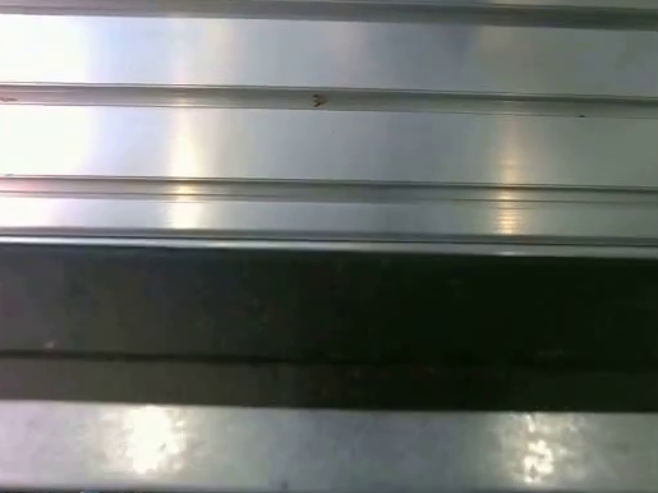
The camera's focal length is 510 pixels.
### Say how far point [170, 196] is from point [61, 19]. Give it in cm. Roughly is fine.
It's about 9 centimeters.

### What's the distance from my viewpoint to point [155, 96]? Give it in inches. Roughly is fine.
About 9 inches.

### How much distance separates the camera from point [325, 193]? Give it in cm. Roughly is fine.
That's 22 centimeters.

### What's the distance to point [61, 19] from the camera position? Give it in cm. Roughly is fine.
Somewhere near 22 centimeters.

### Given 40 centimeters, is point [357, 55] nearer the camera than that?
yes

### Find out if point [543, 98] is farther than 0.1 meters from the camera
yes

